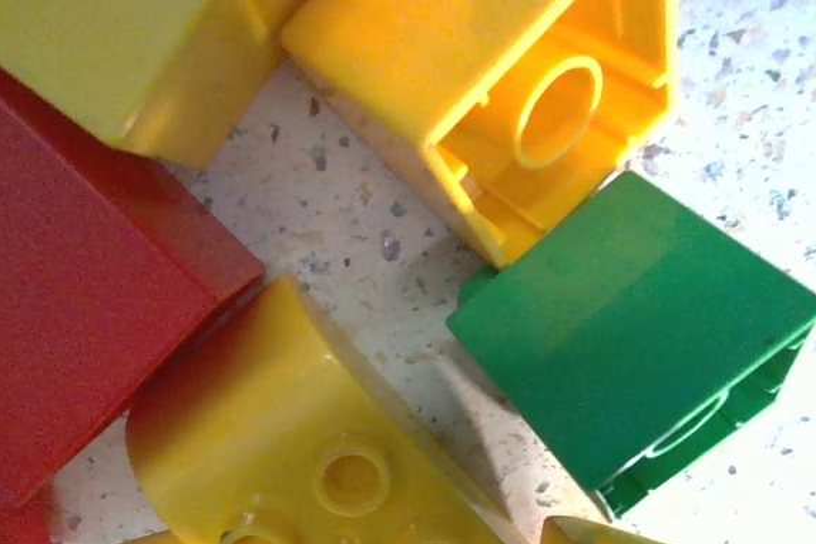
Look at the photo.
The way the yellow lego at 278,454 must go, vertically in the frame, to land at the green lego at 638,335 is up.
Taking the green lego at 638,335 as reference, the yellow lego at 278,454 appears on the left side in the photo.
